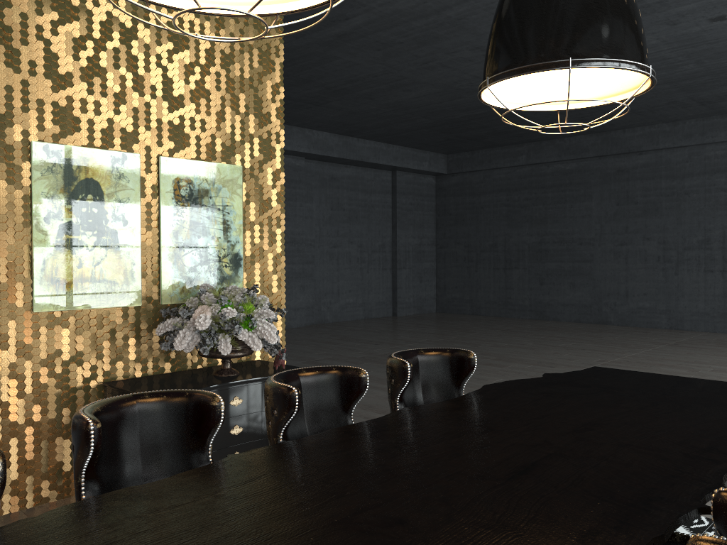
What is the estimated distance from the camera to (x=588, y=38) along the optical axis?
202cm

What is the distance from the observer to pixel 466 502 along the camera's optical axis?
166cm

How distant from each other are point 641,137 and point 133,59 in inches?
468

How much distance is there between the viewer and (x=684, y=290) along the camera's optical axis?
1310cm

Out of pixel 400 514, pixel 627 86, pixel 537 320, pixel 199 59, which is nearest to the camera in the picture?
pixel 400 514

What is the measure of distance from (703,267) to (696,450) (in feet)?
40.1

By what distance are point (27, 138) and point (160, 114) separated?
0.94 meters

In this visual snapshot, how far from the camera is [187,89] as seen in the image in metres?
4.73

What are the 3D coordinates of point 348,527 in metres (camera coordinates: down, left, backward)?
(0.63, 0.04, -1.51)

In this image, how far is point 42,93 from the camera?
4.00 m

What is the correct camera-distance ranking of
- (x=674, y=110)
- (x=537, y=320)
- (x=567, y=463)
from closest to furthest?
(x=567, y=463) < (x=674, y=110) < (x=537, y=320)

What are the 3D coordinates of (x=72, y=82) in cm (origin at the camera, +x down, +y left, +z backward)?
(-120, 191, -413)

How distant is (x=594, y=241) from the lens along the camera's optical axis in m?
14.4

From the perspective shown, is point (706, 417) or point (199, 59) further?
point (199, 59)

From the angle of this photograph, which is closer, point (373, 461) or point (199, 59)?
point (373, 461)

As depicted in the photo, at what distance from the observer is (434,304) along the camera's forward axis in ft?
57.7

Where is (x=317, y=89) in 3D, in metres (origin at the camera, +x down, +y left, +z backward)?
(-2.92, 0.76, -10.40)

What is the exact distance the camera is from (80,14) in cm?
417

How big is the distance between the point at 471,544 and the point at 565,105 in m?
1.83

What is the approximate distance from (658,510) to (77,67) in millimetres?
4148

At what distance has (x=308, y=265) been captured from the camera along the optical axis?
47.6 ft

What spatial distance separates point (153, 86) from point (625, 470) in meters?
3.99

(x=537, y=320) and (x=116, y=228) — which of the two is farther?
(x=537, y=320)
